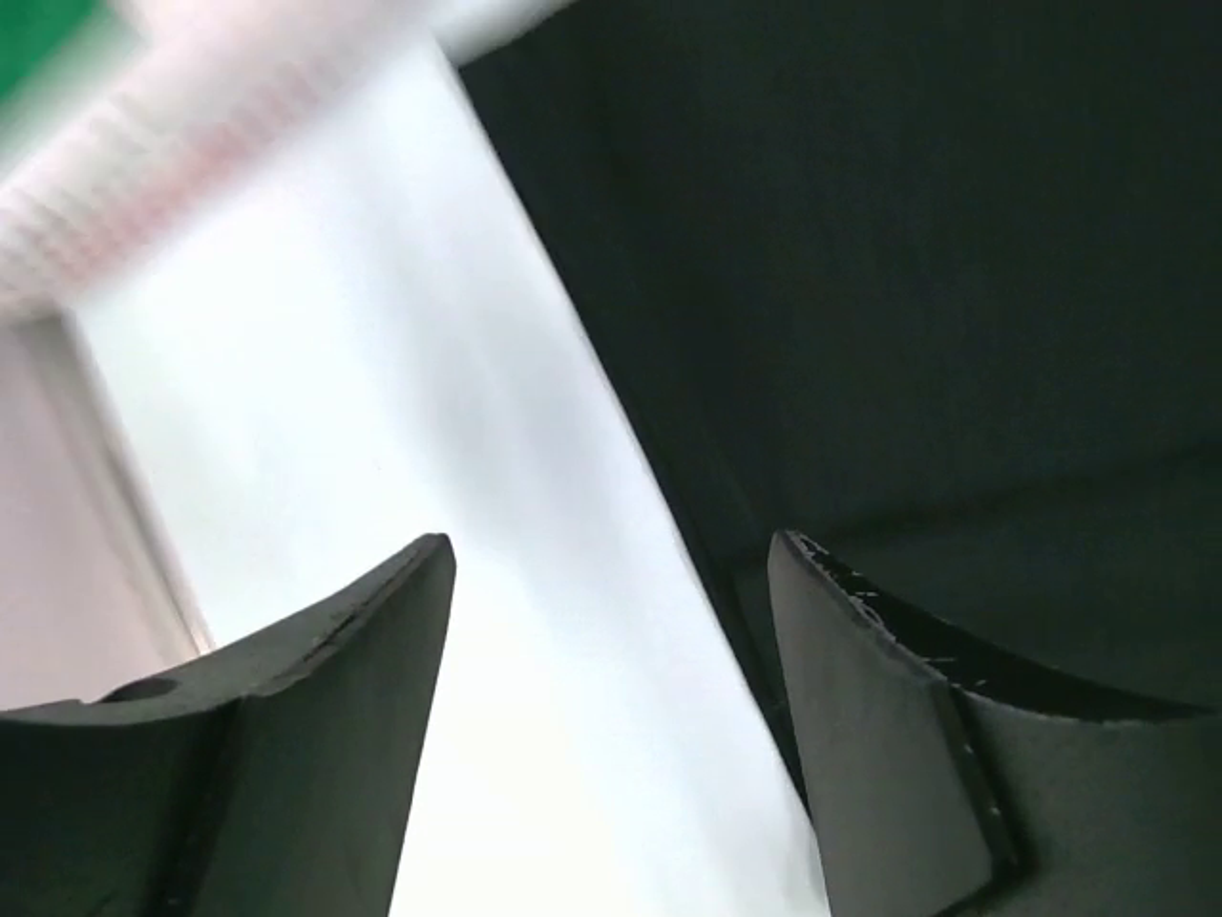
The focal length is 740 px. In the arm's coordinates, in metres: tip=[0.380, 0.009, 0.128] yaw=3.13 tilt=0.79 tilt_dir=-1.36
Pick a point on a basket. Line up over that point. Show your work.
Basket: pixel (191, 134)
Going straight down, the gripper lands at: (679, 472)
Offset right in the picture ≈ -0.165 m
Offset up in the picture ≈ 0.117 m
Picture right, in the arm's axes = (cos(yaw), sin(yaw)) = (cos(3.13), sin(3.13)) = (-1.000, 0.012)
Picture up, in the arm's axes = (-sin(yaw), cos(yaw)) = (-0.012, -1.000)
Move = offset right × picture right + offset up × picture up = -0.165 × (-1.000, 0.012) + 0.117 × (-0.012, -1.000) = (0.164, -0.119) m
Target = tip + move = (0.380, 0.009) + (0.164, -0.119) = (0.544, -0.110) m
Distance to move = √(0.164² + (-0.119)²) = 0.203 m
Lined up already (within 0.02 m)? 0.203 ≥ 0.02, so no
